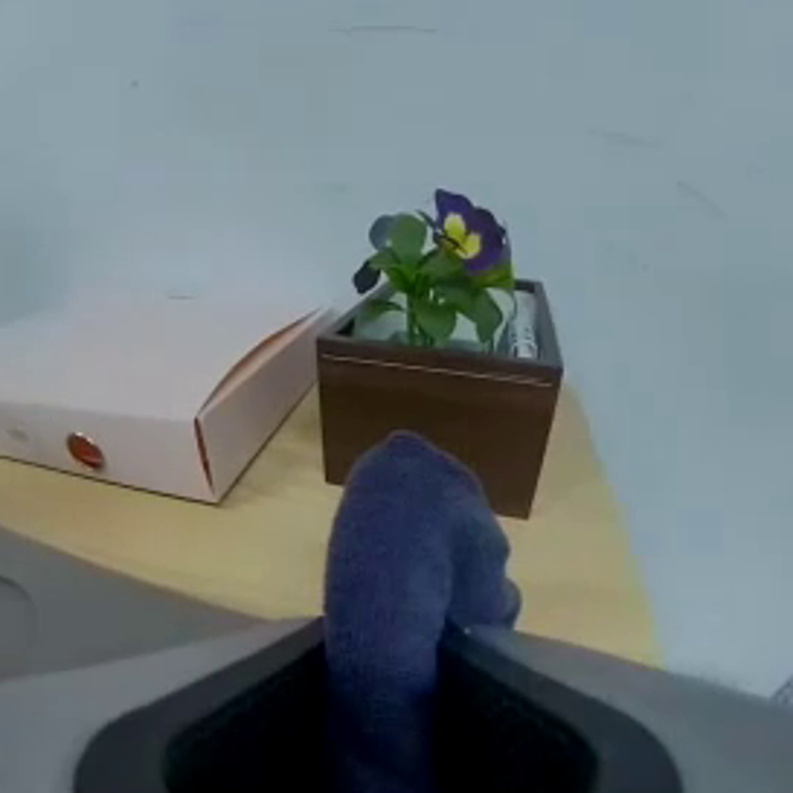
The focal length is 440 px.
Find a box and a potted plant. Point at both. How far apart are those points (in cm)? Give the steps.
Box: at (137, 393), depth ≈ 23.2 cm
Potted plant: at (445, 350), depth ≈ 21.7 cm
Gap across the image ≈ 17.5 cm
Depth gap = 23.2 − 21.7 = 1.5 cm
Total distance = √(gap across the image² + depth gap²) = √(17.5² + 1.5²) = 17.6 cm
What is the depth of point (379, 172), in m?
0.356
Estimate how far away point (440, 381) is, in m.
0.218
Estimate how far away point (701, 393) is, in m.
0.379
